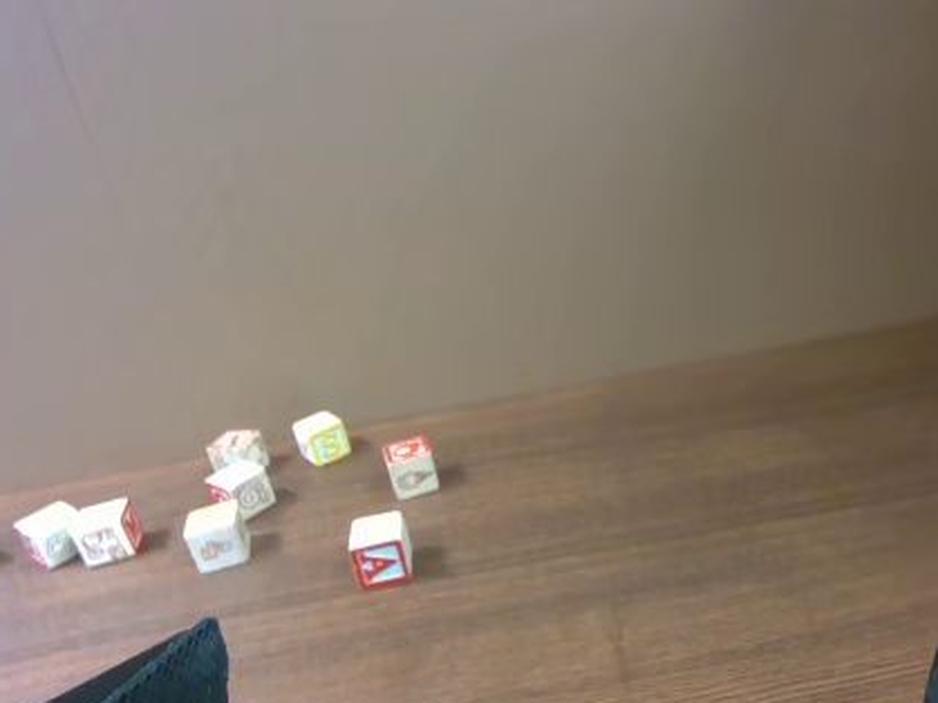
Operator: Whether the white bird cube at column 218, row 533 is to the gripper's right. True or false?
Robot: False
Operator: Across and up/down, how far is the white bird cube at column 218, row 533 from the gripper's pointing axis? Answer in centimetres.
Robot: left 22.4 and down 19.0
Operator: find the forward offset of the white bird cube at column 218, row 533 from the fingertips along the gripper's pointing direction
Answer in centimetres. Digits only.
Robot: 29.9
